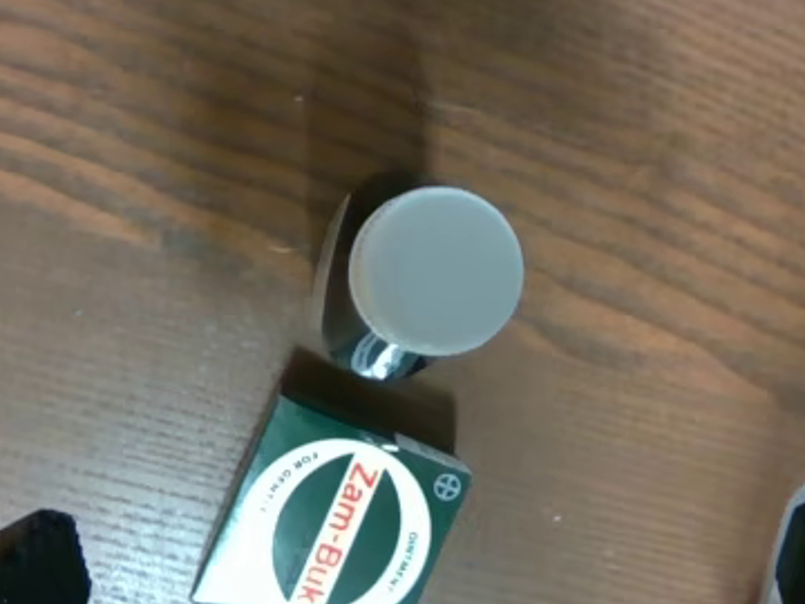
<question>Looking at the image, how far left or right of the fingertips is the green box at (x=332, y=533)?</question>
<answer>Close to 2.3 centimetres to the left.</answer>
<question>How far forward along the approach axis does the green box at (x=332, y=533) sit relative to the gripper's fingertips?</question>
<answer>The green box at (x=332, y=533) is 8.6 centimetres ahead.</answer>
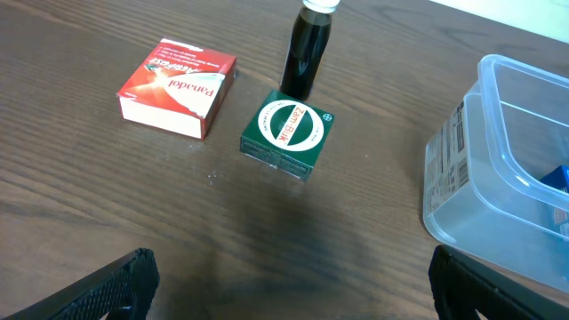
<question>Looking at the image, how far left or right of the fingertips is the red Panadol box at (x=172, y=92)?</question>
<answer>Close to 9.2 centimetres to the left.</answer>
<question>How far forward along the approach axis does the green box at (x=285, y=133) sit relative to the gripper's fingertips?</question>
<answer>The green box at (x=285, y=133) is 15.1 centimetres ahead.</answer>
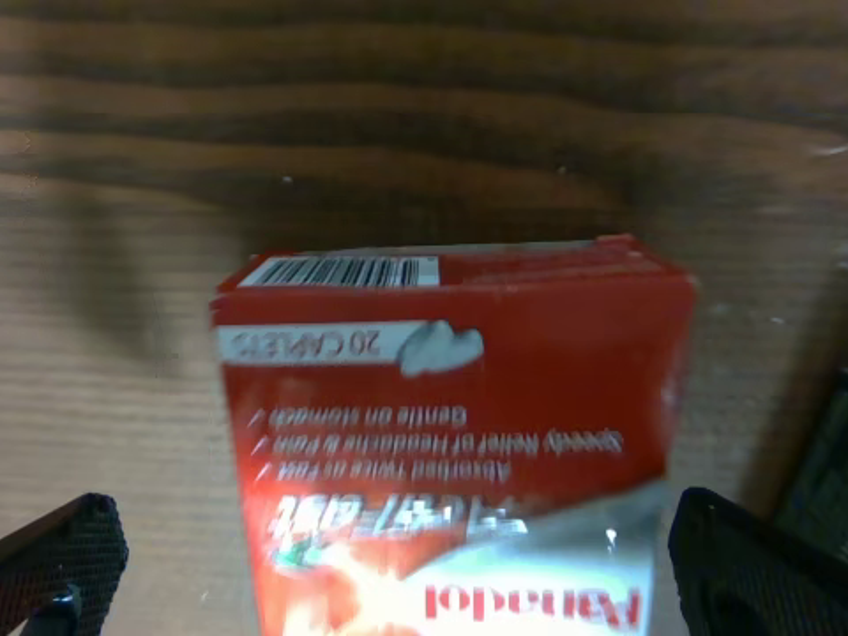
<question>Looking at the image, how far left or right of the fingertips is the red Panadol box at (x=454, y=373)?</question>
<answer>Close to 1.2 centimetres to the right.</answer>
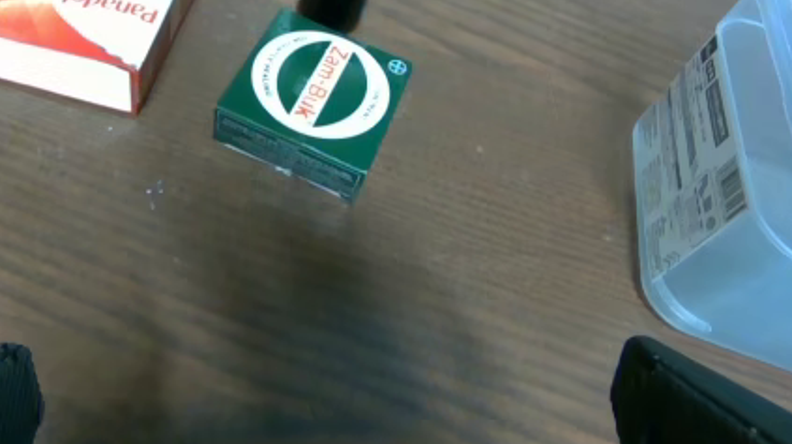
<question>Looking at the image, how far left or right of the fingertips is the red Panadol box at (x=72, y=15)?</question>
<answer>Close to 9.2 centimetres to the left.</answer>
